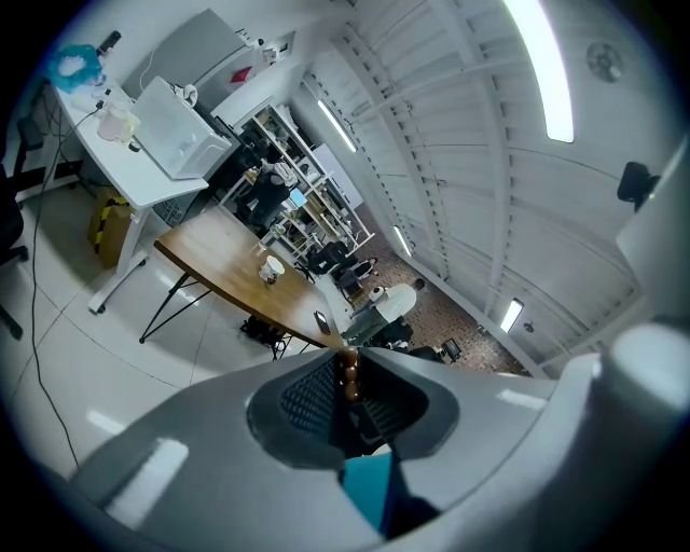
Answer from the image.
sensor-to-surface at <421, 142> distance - 236 centimeters
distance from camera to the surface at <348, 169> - 420 centimeters
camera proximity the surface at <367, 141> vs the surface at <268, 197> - The surface at <268, 197>
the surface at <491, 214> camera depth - 217 centimeters
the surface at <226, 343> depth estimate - 132 centimeters
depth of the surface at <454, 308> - 405 centimeters
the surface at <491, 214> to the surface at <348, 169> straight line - 376 centimeters
